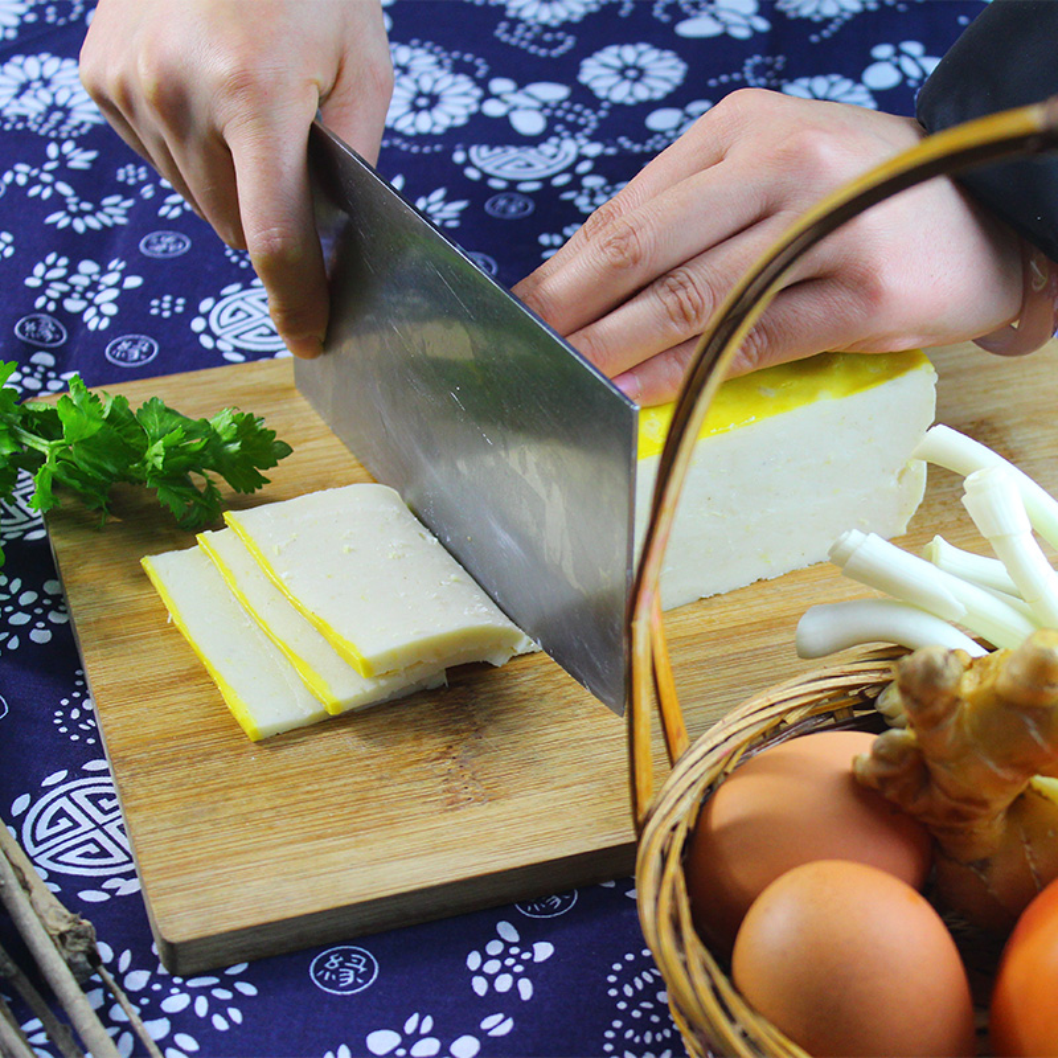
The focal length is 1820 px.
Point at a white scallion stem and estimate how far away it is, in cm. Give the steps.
Position in the image: (929, 587)
Endpoints: (836, 542), (1026, 635)
Size in pixels = √((1026 - 836)² + (635 - 542)²) = 212 px
Actual size ≈ 5.4 cm
Distance = focal length × actual size / size in pixels = 1820 × 5.4 / 212 = 46.4 cm
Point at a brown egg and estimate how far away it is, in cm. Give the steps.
Position in the image: (792, 827)
Endpoints: (687, 872), (880, 795)
Size in pixels = √((880 - 687)² + (872 - 795)²) = 208 px
Actual size ≈ 4.6 cm
Distance = focal length × actual size / size in pixels = 1820 × 4.6 / 208 = 40.2 cm
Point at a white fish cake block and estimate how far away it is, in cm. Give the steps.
Position in the image: (376, 579)
Endpoints: (230, 511), (511, 656)
Size in pixels = √((511 - 230)² + (656 - 511)²) = 316 px
Actual size ≈ 9.1 cm
Distance = focal length × actual size / size in pixels = 1820 × 9.1 / 316 = 52.4 cm
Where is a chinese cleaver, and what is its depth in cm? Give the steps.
Position in the image: (478, 421)
Endpoints: (311, 131), (624, 702)
Size in pixels = √((624 - 311)² + (702 - 131)²) = 651 px
Actual size ≈ 18.5 cm
Distance = focal length × actual size / size in pixels = 1820 × 18.5 / 651 = 51.7 cm
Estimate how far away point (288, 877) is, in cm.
46.1
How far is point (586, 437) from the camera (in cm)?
46.2
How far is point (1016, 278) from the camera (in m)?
0.565
